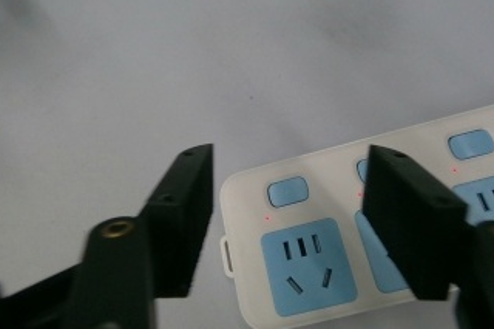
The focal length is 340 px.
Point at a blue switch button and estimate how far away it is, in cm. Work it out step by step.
Position in the image: (471, 144)
Edges: (452, 149), (491, 139)
Size in the image = sqrt((491 - 452)**2 + (149 - 139)**2) = 40 px
Real size ~ 1.7 cm
Distance from the camera = focal length * real size / size in the image = 340 * 1.7 / 40 = 14.4 cm
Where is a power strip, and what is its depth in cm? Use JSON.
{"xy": [314, 272], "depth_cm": 14.0}
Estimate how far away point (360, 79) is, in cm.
19.7
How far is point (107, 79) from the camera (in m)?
0.230
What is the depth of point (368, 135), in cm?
18.4
